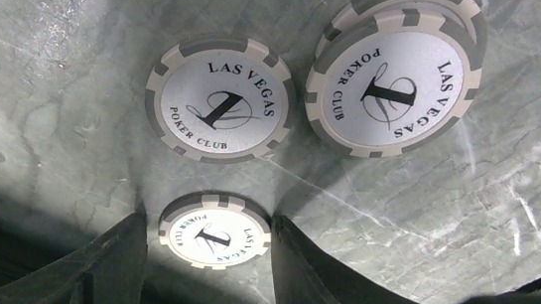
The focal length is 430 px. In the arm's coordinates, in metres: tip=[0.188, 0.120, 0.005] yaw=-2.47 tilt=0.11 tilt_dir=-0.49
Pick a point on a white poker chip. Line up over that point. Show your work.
White poker chip: at (220, 91)
Going straight down, the gripper lands at: (207, 221)
Offset right in the picture ≈ 0.005 m
Offset up in the picture ≈ 0.055 m
Picture right, in the arm's axes = (cos(yaw), sin(yaw)) = (cos(-2.47), sin(-2.47)) = (-0.783, -0.622)
Picture up, in the arm's axes = (-sin(yaw), cos(yaw)) = (0.622, -0.783)
Move = offset right · picture right + offset up · picture up = 0.005 · (-0.783, -0.622) + 0.055 · (0.622, -0.783) = (0.030, -0.046) m
Target = tip + move = (0.188, 0.120) + (0.030, -0.046) = (0.218, 0.074) m
Distance to move = √(0.030² + (-0.046)²) = 0.055 m
Already lined up (within 0.02 m)? 0.055 ≥ 0.02, so no
